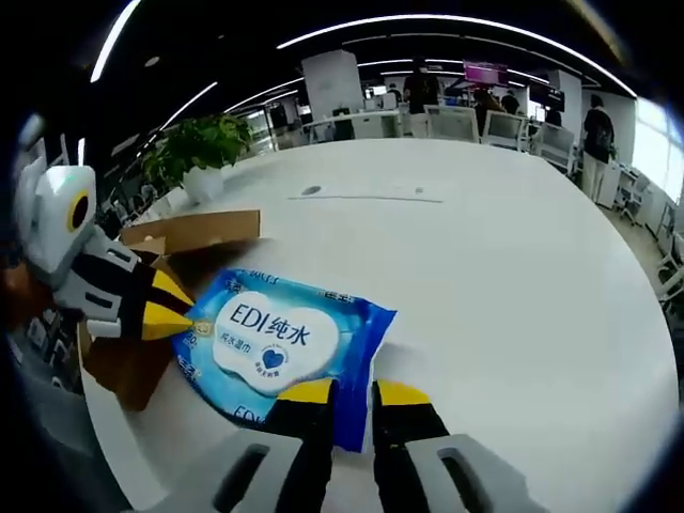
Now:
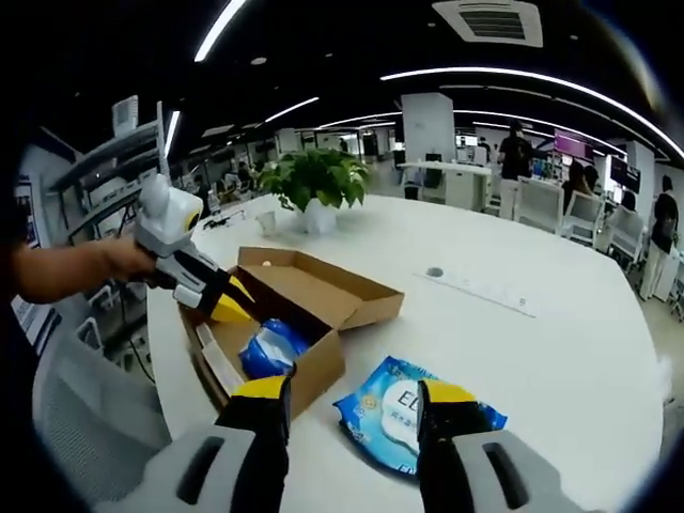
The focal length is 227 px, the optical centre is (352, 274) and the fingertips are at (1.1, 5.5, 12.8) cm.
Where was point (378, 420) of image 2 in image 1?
[211, 348]
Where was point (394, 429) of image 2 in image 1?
[224, 355]
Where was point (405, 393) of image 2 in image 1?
[239, 307]
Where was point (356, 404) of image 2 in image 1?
[188, 333]
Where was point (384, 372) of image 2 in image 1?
[221, 290]
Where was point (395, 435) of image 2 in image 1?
[225, 363]
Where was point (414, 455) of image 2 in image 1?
[253, 391]
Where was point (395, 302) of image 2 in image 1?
[252, 222]
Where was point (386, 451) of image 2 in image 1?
[220, 388]
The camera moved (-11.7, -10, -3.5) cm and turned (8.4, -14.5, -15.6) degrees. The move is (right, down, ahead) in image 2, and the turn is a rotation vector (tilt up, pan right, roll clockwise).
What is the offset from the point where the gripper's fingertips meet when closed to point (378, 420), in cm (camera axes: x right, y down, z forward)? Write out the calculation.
In image 1: (211, 348)
Lens distortion: too large to triangulate
Estimated depth ≈ 20.1 cm
Right of the camera ≈ 2.8 cm
Down from the camera ≈ 15.3 cm
From the fingertips = (right, down, depth) - fingertips = (2.8, 15.3, 20.1) - (1.1, 5.5, 12.8) = (1.7, 9.8, 7.3) cm
Between the fingers? no
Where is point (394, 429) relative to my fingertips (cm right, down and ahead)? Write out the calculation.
In image 1: (224, 355)
Lens distortion: too large to triangulate
Estimated depth ≈ 19.0 cm
Right of the camera ≈ 4.4 cm
Down from the camera ≈ 15.8 cm
From the fingertips = (right, down, depth) - fingertips = (4.4, 15.8, 19.0) - (1.1, 5.5, 12.8) = (3.3, 10.3, 6.2) cm
Between the fingers? no
